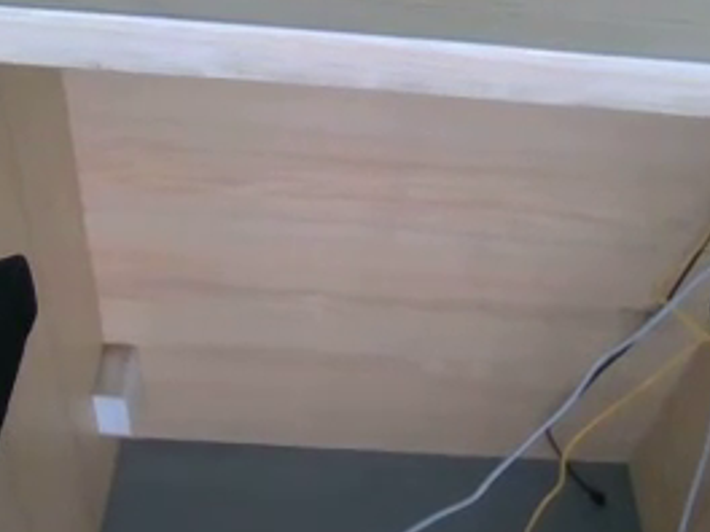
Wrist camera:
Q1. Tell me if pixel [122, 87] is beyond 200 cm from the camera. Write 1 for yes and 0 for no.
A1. 0

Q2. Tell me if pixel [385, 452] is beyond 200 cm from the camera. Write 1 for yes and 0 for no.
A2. 0

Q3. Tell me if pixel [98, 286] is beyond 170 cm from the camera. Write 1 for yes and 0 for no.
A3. 0

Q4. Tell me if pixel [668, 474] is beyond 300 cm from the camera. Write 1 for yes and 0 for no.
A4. 0

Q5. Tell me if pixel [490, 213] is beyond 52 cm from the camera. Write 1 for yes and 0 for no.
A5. 1

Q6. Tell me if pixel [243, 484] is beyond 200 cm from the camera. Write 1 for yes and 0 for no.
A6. 0

